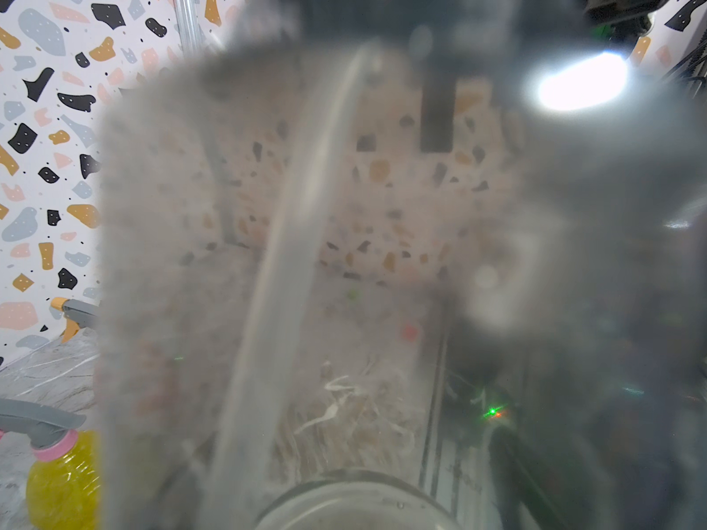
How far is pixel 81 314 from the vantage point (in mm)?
444

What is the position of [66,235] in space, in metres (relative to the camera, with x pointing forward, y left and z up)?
(0.610, 0.564, 0.055)

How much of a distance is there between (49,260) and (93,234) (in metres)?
0.088

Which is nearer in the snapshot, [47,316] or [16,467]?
[16,467]

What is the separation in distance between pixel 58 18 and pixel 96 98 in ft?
0.381

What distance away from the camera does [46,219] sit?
57.8cm

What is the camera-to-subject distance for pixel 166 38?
2.405 ft

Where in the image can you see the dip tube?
(276,274)

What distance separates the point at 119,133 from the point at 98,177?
0.235ft

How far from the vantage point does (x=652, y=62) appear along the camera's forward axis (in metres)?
0.530

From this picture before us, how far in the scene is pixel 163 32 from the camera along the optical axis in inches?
28.54

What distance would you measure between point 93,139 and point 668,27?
108.2 cm

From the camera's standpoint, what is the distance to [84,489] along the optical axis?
30.8 cm

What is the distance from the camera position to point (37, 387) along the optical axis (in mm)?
499

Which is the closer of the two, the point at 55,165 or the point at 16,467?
the point at 16,467

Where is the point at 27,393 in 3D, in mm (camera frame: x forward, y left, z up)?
(490, 524, -193)

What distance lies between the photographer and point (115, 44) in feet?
2.096
